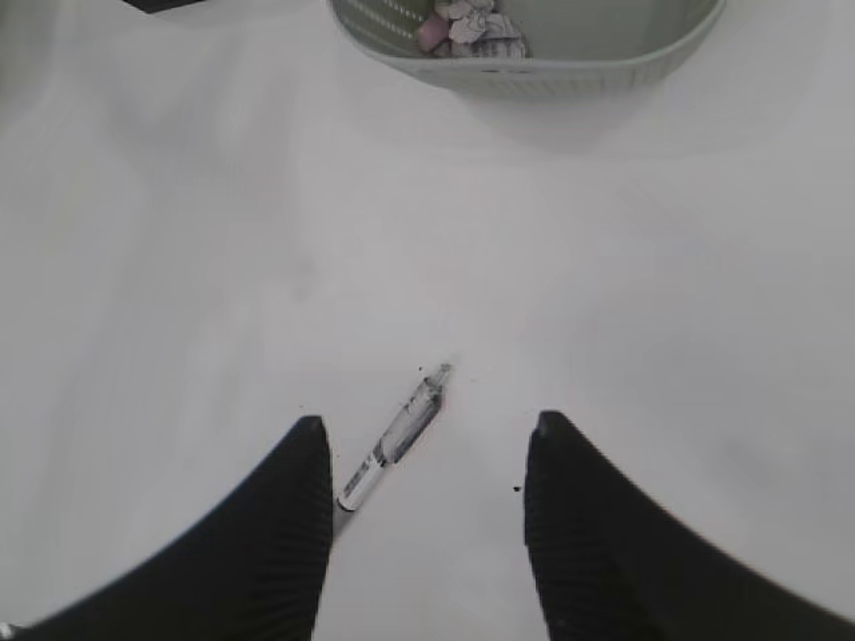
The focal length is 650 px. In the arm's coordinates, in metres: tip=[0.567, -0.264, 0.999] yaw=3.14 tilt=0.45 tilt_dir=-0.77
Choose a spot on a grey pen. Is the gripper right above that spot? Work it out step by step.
Grey pen: at (422, 406)
Going straight down, the gripper lands at: (559, 297)
Gap right in the image ≈ -0.067 m
Gap up in the image ≈ -0.057 m
Image right, in the arm's axes = (cos(yaw), sin(yaw)) = (cos(3.14), sin(3.14)) = (-1.000, 0.002)
Image up, in the arm's axes = (-sin(yaw), cos(yaw)) = (-0.002, -1.000)
Move = gap right × image right + gap up × image up = -0.067 × (-1.000, 0.002) + (-0.057) × (-0.002, -1.000) = (0.067, 0.057) m
Goal = tip + move = (0.567, -0.264) + (0.067, 0.057) = (0.634, -0.207) m
Distance to move = √(0.067² + 0.057²) = 0.088 m
Lined up (within 0.02 m)? 0.088 ≥ 0.02, so no
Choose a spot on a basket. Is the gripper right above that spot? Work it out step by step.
Basket: at (589, 46)
Going straight down, the gripper lands at: (559, 297)
Gap right in the image ≈ 0.011 m
Gap up in the image ≈ 0.120 m
Image right, in the arm's axes = (cos(yaw), sin(yaw)) = (cos(3.14), sin(3.14)) = (-1.000, 0.002)
Image up, in the arm's axes = (-sin(yaw), cos(yaw)) = (-0.002, -1.000)
Move = gap right × image right + gap up × image up = 0.011 × (-1.000, 0.002) + 0.120 × (-0.002, -1.000) = (-0.011, -0.120) m
Goal = tip + move = (0.567, -0.264) + (-0.011, -0.120) = (0.556, -0.384) m
Distance to move = √((-0.011)² + (-0.120)²) = 0.121 m
Lined up (within 0.02 m)? 0.121 ≥ 0.02, so no
